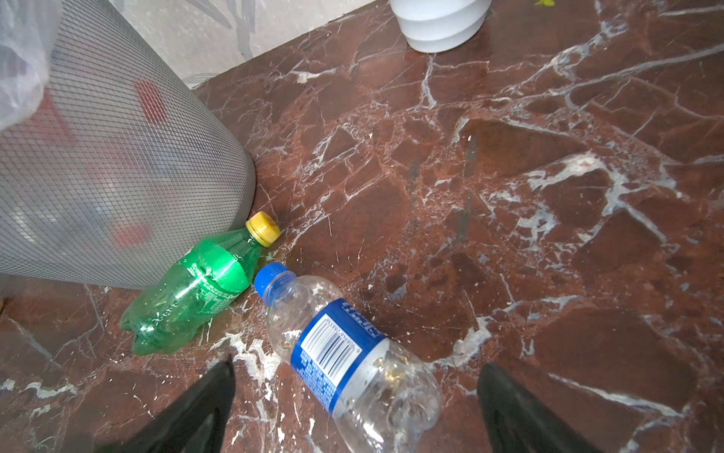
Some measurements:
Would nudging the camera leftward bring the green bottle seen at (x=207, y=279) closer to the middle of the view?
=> yes
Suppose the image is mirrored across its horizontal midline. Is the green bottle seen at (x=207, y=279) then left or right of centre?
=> left
